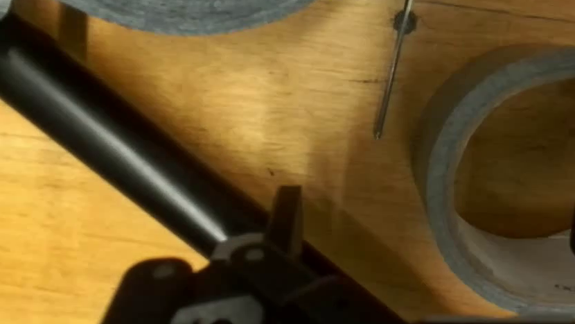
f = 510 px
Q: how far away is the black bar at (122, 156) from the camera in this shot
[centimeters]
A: About 18.1 centimeters.
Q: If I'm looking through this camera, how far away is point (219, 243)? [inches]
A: About 7.0 inches.
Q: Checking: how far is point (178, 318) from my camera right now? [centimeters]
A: About 10.4 centimeters.
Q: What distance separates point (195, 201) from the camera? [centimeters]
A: About 18.3 centimeters.
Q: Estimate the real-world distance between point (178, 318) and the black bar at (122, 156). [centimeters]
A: About 9.1 centimeters.
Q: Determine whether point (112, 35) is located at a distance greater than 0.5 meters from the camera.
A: No.
